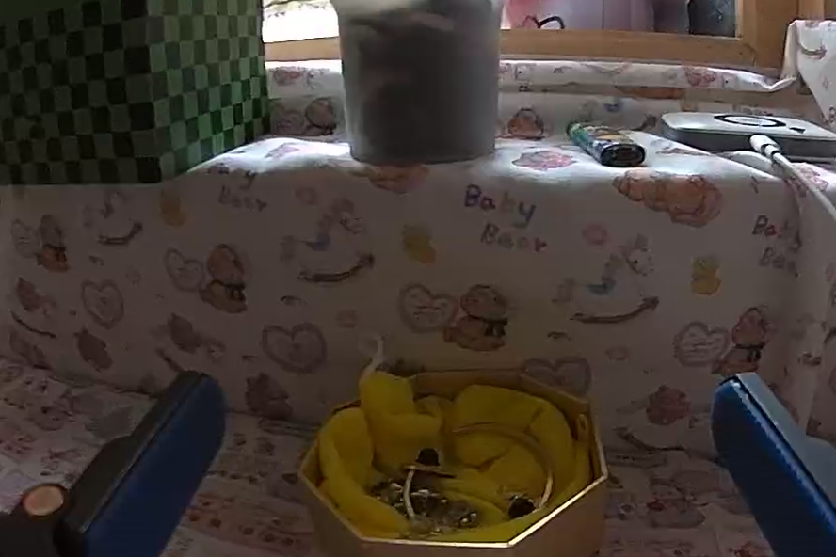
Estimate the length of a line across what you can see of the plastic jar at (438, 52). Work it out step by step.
True size ≈ 7.5 cm
Edge pixels: (341, 52), (498, 52)
Apparent size = 498 - 341 = 157 px
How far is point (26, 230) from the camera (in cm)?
28.4
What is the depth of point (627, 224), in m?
0.240
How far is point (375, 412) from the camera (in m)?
0.235
